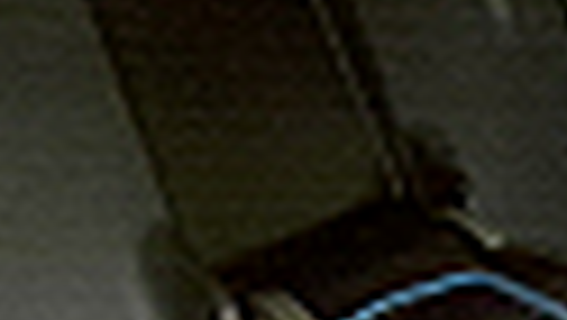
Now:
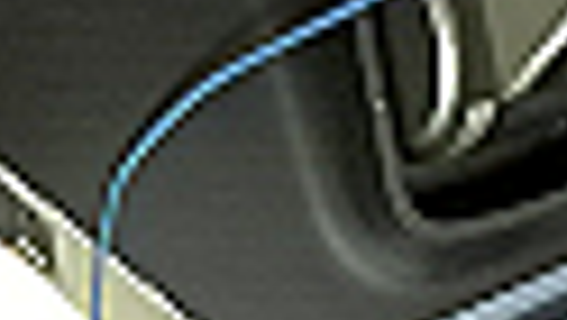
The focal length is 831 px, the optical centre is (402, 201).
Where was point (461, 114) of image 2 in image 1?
out of view
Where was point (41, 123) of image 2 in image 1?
out of view
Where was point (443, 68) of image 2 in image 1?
out of view
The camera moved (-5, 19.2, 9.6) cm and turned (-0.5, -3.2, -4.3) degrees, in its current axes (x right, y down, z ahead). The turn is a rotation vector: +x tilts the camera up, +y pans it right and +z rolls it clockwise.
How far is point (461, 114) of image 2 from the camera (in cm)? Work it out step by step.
In image 1: out of view, so can't triangulate
Estimated depth ≈ 39.1 cm
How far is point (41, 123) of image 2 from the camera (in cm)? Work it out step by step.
In image 1: out of view, so can't triangulate
Estimated depth ≈ 37.2 cm
